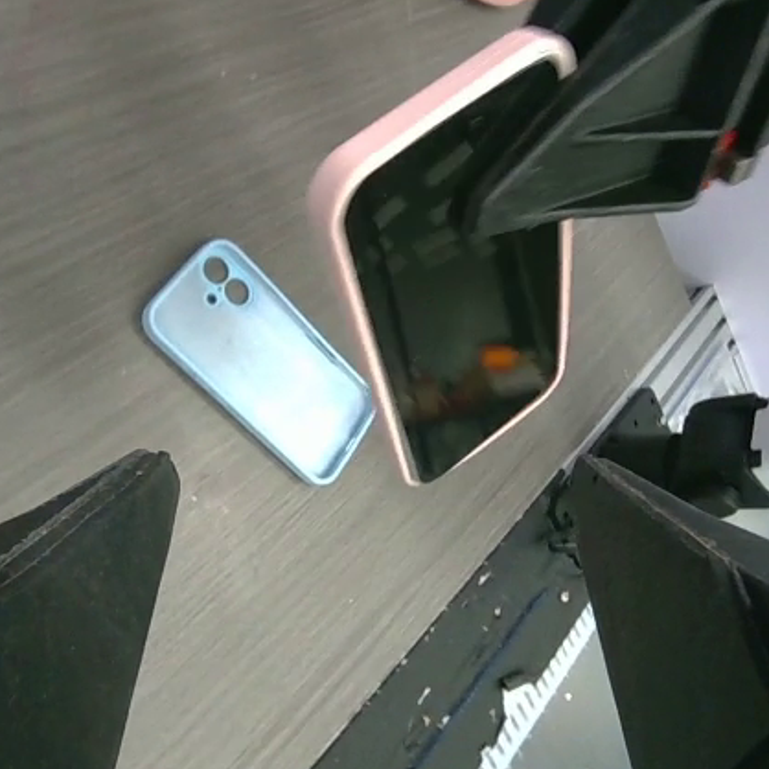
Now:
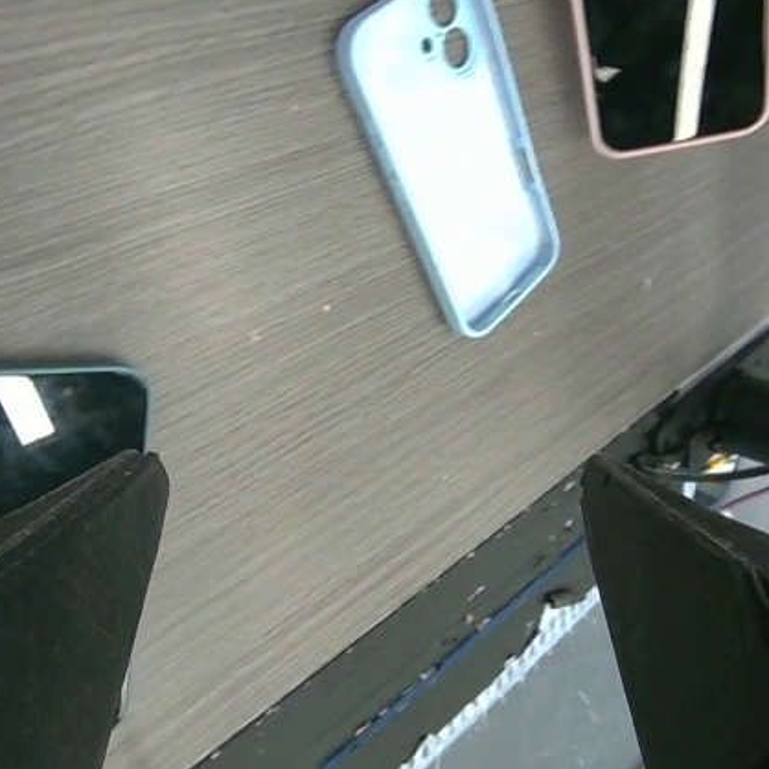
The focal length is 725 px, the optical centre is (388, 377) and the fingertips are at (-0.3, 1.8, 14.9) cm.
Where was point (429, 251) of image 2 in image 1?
[263, 434]
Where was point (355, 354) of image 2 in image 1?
[231, 524]
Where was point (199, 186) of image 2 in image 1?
[69, 444]
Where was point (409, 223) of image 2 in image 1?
[240, 420]
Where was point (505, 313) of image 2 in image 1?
[347, 458]
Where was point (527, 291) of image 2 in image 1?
[361, 436]
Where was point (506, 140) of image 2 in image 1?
[304, 337]
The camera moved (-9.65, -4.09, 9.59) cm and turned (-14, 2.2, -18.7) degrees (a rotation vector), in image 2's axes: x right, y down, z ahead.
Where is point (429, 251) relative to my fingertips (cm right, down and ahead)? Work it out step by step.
Match in image 1: (263, 434)
Lens distortion: small
Without the rotation = (263, 434) rotated by (14, -2.2, 18.7) degrees = (249, 209)
Shift in x = 249 - 429 = -180 px
Pixels from centre = 249 - 388 = -139 px
Depth = (focal length * move right - pixels from centre * move ahead) / shift = (725 * (-9.65) - (-139) * 9.59) / (-180) = (-6996.25 - (-1333.01)) / (-180) = -5663.24 / (-180) = 31.5 cm
Right of the camera = (x - centre x) * depth / focal length = (429 - 388) * 31.5 / 725 = 1.8 cm
Down from the camera = (y - centre y) * depth / focal length = (251 - 377) * 31.5 / 725 = -5.5 cm
From the fingertips = (right, down, depth) - fingertips = (1.8, -5.5, 31.5) - (-0.3, 1.8, 14.9) = (2.1, -7.3, 16.6) cm
Would the fingertips close on that exact spot? no
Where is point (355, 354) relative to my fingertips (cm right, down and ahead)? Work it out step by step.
Match in image 1: (231, 524)
Lens distortion: small
Without the rotation = (231, 524) rotated by (14, -2.2, 18.7) degrees = (194, 286)
Shift in x = 194 - 355 = -161 px
Pixels from centre = 194 - 388 = -194 px
Depth = (focal length * move right - pixels from centre * move ahead) / shift = (725 * (-9.65) - (-194) * 9.59) / (-161) = (-6996.25 - (-1860.46)) / (-161) = -5135.79 / (-161) = 31.9 cm
Right of the camera = (x - centre x) * depth / focal length = (355 - 388) * 31.9 / 725 = -1.5 cm
Down from the camera = (y - centre y) * depth / focal length = (354 - 377) * 31.9 / 725 = -1.0 cm
From the fingertips = (right, down, depth) - fingertips = (-1.5, -1.0, 31.9) - (-0.3, 1.8, 14.9) = (-1.2, -2.8, 17.0) cm
Would the fingertips close on that exact spot? no
